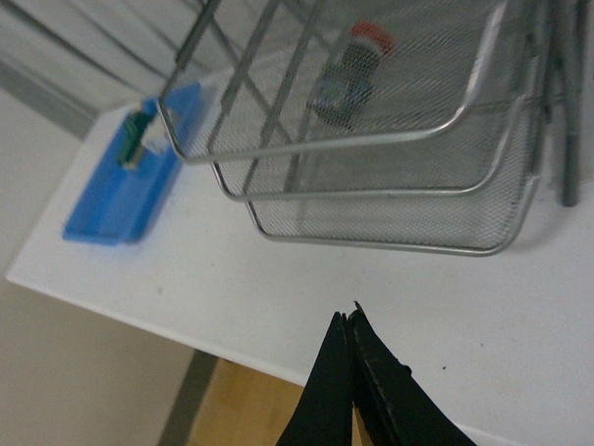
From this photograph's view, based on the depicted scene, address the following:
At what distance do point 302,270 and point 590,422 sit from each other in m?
0.244

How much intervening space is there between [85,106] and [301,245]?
2.772ft

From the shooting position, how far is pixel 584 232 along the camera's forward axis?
0.263 metres

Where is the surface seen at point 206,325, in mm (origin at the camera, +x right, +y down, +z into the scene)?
(-102, 116, 438)

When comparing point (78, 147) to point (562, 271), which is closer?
point (562, 271)

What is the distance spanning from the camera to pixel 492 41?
0.175m

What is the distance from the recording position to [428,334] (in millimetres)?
293

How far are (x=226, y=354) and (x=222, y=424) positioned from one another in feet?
3.019

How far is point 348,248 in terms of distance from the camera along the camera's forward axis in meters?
0.368

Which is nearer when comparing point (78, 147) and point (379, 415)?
point (379, 415)

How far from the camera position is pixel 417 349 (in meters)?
0.293

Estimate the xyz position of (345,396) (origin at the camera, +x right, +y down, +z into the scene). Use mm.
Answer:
(9, 31, 69)

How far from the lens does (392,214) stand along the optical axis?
352mm

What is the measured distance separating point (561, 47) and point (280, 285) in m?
0.295

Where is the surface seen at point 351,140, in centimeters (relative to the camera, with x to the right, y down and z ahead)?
(3.1, -4.6, 22.3)

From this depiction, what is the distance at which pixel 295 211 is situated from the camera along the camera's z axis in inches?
16.70

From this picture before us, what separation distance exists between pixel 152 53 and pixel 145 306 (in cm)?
46.4

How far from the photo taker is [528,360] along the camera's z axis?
0.249m

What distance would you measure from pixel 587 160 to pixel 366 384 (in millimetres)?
294

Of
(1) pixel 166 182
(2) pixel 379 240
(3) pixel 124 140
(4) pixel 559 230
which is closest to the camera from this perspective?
(4) pixel 559 230

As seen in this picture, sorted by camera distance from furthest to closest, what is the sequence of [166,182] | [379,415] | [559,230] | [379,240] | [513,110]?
[166,182], [379,240], [559,230], [513,110], [379,415]

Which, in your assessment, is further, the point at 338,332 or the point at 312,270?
the point at 312,270

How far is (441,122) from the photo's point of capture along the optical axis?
0.191 metres
